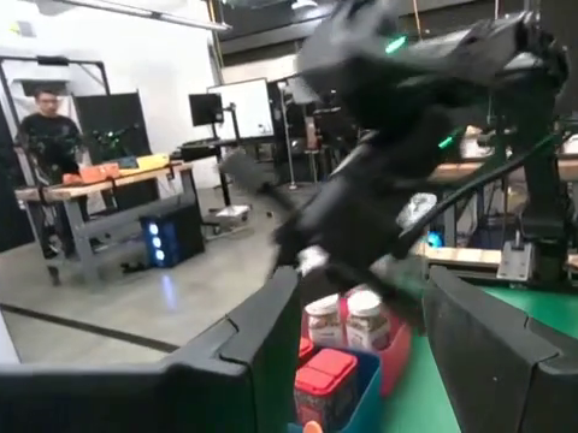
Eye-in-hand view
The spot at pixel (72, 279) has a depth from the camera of 3.55 m.
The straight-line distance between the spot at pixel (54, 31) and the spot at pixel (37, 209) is 2.10 m.
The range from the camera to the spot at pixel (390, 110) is 0.24 m.
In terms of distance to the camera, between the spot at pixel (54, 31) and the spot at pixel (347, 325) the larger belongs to the spot at pixel (54, 31).
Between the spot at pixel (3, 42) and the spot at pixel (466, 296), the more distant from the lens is the spot at pixel (3, 42).
